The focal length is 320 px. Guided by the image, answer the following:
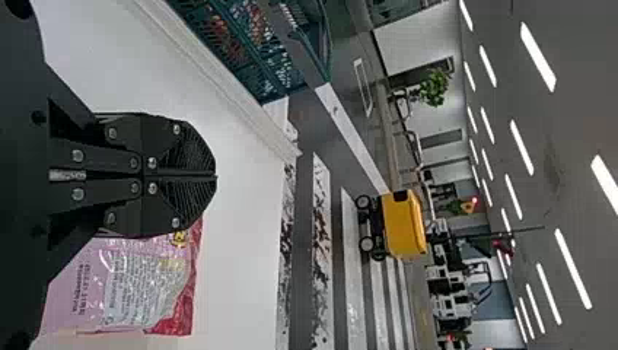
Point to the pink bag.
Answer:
(146,285)

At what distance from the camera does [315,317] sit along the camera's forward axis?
90.42 inches

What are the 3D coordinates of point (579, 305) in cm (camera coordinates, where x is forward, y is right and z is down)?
(515.7, 435.6, 216.6)

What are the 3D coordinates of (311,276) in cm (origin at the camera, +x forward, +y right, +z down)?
(237.6, -2.1, 77.1)

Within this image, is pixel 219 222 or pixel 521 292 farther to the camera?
pixel 521 292

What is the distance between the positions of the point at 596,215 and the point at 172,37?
199.80 inches

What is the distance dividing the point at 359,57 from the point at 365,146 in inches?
101.73

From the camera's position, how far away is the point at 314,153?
9.917 ft

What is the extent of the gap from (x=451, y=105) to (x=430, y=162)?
8.871ft

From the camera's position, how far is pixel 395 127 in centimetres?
863.7

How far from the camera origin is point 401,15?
9.267 meters

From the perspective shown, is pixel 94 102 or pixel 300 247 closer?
pixel 94 102

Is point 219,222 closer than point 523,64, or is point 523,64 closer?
point 219,222

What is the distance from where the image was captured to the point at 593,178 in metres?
3.755

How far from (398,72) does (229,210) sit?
10.867 meters

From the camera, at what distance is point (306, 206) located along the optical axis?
2589 millimetres

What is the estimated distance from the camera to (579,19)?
133.50 inches

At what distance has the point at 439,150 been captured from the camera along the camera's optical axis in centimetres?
1237.5
